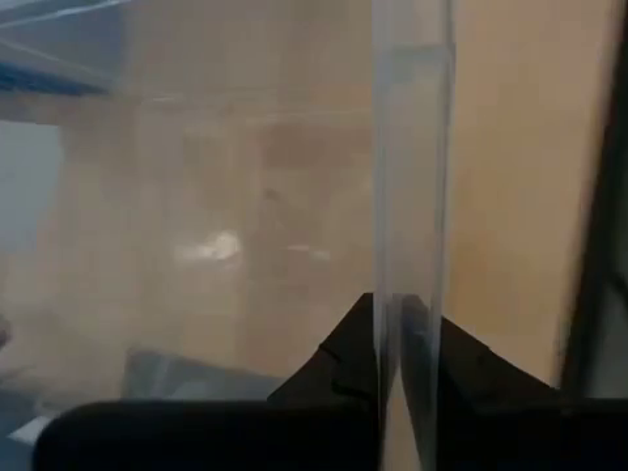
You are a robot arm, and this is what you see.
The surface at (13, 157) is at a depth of 368 millimeters.
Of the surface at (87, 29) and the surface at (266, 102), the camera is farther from the surface at (87, 29).
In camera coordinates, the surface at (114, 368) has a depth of 328 millimeters.
